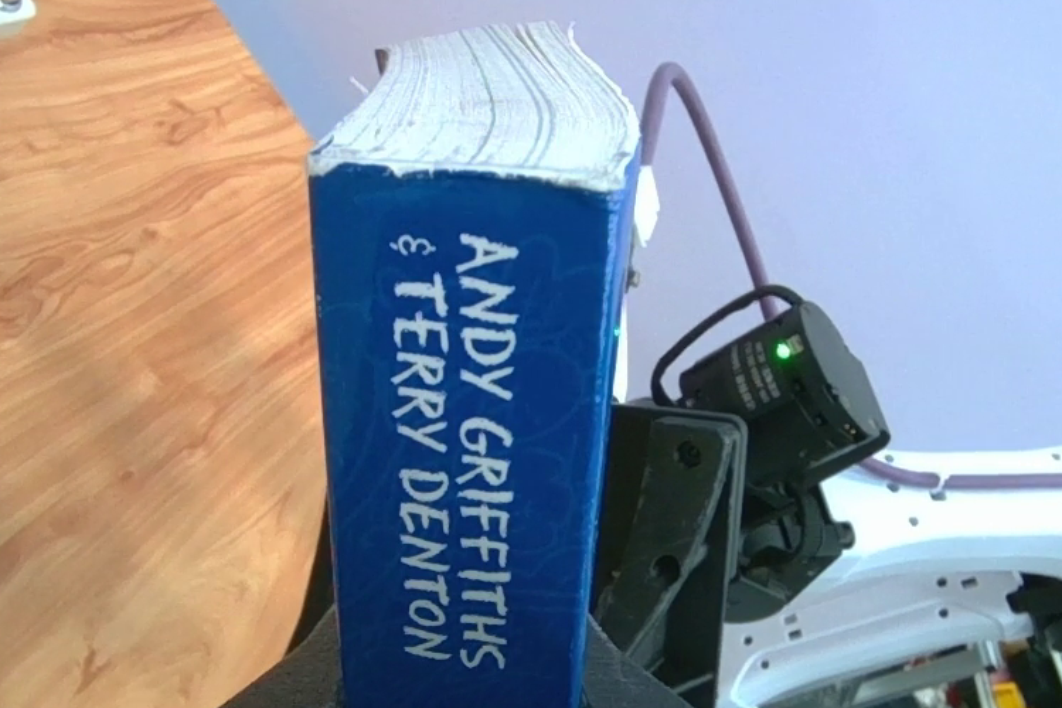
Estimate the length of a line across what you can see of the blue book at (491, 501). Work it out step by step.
Real size ~ 2.3 cm
Edge pixels: (329, 501), (598, 501)
Apparent size = 598 - 329 = 269 px
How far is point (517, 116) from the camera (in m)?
0.075
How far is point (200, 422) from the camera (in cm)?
55.5
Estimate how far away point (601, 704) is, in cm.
9.3
